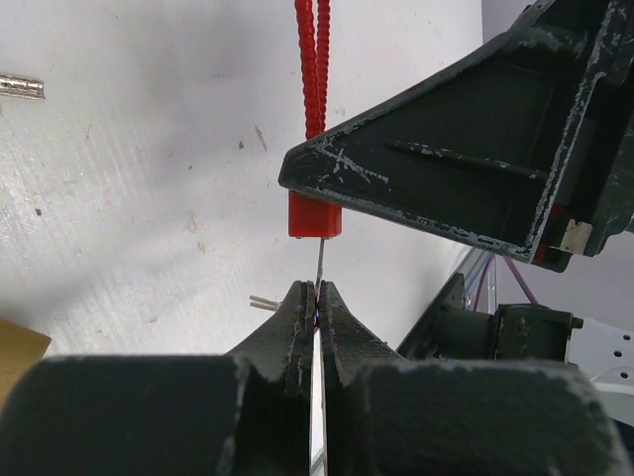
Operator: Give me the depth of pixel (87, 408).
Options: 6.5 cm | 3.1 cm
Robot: 3.1 cm
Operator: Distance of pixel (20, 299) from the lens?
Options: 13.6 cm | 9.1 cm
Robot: 13.6 cm
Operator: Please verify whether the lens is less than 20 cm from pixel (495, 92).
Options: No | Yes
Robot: Yes
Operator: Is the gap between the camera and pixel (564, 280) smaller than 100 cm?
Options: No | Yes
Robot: Yes
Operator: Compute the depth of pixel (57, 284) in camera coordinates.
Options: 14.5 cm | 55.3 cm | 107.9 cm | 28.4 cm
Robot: 14.5 cm
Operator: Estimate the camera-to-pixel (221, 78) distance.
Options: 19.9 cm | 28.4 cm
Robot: 19.9 cm
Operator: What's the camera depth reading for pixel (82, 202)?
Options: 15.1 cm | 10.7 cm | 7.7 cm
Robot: 15.1 cm
